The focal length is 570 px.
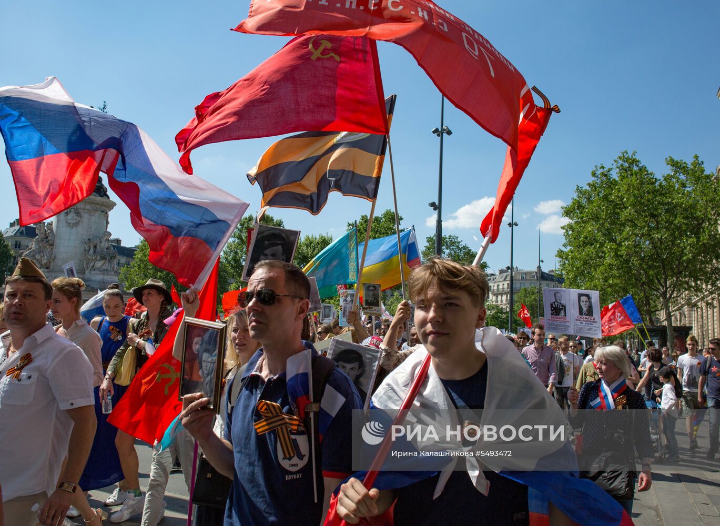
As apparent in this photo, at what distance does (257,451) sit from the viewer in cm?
225

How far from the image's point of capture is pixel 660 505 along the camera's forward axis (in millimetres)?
6418

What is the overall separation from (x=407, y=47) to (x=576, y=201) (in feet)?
126

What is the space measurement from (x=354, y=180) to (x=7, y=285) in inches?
128

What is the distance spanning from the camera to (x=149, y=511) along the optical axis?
4629mm

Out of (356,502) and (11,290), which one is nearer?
(356,502)

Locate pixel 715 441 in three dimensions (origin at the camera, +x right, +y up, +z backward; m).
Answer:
(6.00, -3.01, -9.68)

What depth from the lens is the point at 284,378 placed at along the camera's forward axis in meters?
2.35

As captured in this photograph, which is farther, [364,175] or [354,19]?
[364,175]

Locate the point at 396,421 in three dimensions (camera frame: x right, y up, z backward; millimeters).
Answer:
(130, -558, -2021)

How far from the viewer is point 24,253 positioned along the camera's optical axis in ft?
114

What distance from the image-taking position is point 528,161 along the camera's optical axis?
13.5 feet

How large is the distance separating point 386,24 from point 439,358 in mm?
2262

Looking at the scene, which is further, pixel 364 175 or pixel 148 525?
pixel 364 175

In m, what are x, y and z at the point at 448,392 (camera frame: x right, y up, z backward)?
(0.32, -0.47, -2.06)

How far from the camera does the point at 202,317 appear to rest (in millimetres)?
4195

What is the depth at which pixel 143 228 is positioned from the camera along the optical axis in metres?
4.12

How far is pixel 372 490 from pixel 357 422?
0.38m

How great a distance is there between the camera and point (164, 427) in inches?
161

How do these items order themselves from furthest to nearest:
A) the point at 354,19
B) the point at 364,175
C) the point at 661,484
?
the point at 661,484
the point at 364,175
the point at 354,19

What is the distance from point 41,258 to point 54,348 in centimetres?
3630

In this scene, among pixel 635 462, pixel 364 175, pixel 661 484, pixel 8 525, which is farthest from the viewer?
pixel 661 484

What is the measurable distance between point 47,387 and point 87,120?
2.15 metres
